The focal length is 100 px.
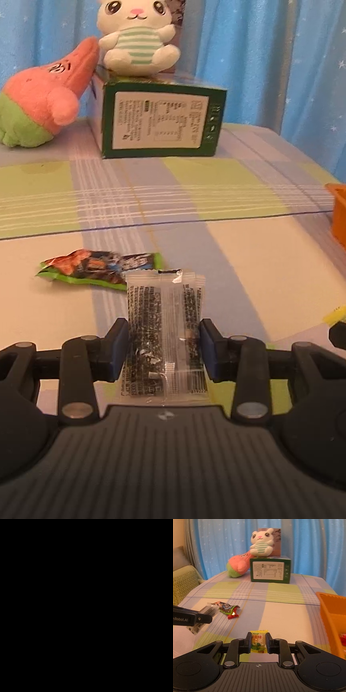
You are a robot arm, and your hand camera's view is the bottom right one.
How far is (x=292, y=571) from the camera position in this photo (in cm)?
70.2

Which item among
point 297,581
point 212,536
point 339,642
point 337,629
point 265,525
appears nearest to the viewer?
point 339,642

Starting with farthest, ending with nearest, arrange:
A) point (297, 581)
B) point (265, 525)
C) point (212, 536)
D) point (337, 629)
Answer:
1. point (212, 536)
2. point (265, 525)
3. point (297, 581)
4. point (337, 629)

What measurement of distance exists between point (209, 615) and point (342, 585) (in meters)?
0.880

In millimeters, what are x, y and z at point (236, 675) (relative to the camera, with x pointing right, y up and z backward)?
(-13, -38, -44)

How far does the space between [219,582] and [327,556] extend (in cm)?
76.4

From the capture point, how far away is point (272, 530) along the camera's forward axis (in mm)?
437

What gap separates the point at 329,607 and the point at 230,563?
55.7 cm

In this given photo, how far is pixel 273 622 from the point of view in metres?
0.272

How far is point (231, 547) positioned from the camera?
83.3 centimetres

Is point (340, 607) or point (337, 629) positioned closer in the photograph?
point (337, 629)

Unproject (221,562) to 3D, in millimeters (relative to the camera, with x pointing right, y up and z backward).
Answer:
(-437, 504, -1030)

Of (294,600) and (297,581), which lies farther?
(297,581)

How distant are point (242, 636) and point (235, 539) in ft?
2.870

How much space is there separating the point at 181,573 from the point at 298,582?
1288 mm

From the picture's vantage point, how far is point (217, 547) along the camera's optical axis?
0.930m

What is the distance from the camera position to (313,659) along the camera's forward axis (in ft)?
0.177

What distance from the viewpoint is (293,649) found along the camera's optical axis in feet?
0.269

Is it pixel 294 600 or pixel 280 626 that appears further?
pixel 294 600

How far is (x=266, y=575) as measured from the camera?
0.480m

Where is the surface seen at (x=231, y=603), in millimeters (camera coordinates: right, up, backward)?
(-100, 6, -351)

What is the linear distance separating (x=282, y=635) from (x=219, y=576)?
614mm

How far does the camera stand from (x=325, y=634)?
0.221 meters
